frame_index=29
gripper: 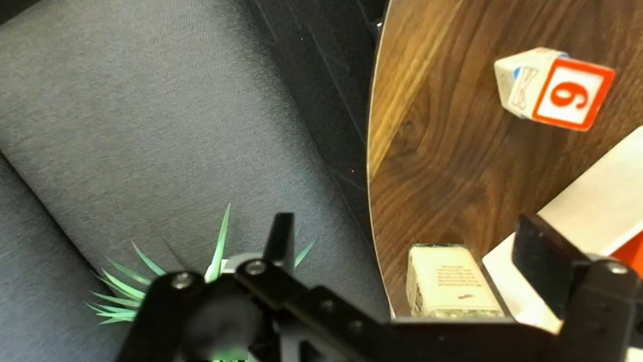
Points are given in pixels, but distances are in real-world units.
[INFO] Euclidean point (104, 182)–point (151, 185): 115 mm
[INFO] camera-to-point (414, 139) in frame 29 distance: 262 mm
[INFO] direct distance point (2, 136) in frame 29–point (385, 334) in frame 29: 1159 mm
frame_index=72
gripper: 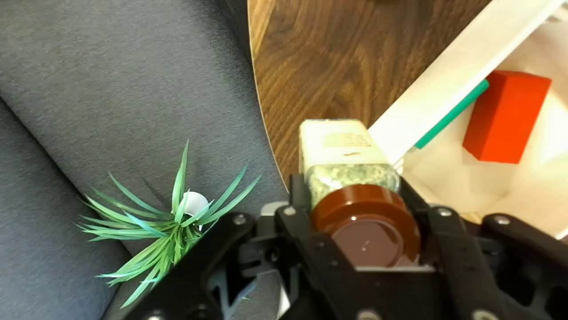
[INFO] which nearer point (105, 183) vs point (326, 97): Point (326, 97)
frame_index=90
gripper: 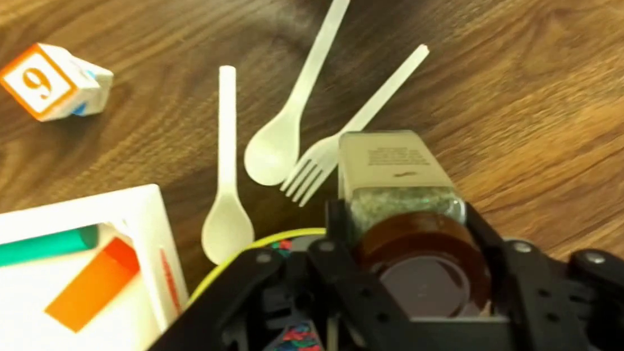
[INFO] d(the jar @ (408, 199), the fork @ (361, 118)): 176 mm
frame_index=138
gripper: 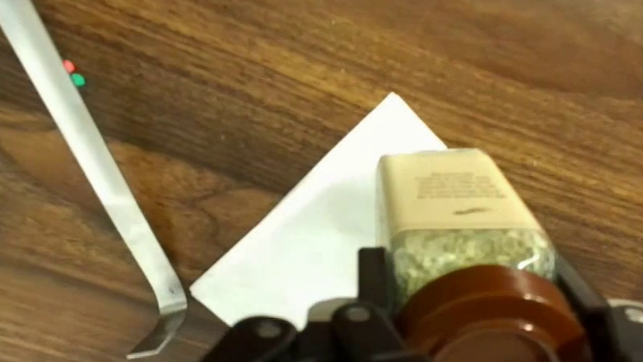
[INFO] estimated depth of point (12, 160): 245 mm
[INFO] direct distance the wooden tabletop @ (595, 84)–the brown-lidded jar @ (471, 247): 121 mm
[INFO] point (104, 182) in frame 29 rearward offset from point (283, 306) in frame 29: 886 mm
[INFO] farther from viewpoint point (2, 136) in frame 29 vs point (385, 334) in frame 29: Point (2, 136) in frame 29
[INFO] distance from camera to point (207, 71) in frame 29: 883 mm
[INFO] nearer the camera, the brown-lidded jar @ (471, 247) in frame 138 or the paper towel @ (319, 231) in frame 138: The brown-lidded jar
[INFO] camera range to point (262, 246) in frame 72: 116 mm
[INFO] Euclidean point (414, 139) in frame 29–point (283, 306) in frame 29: 191 mm
